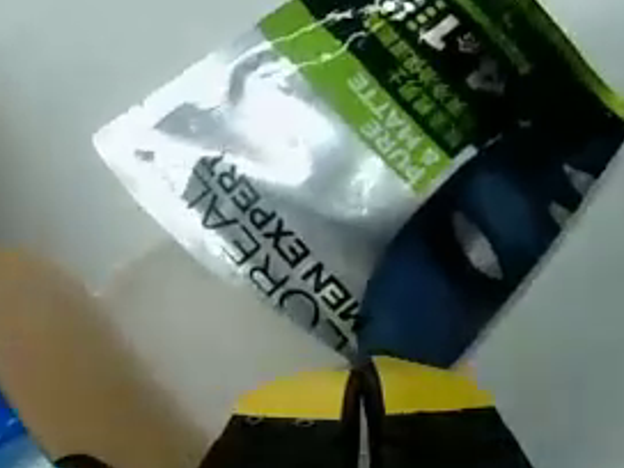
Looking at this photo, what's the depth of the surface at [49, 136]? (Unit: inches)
7.8
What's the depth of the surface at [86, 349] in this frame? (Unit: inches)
5.3
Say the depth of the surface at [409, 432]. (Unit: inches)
3.3
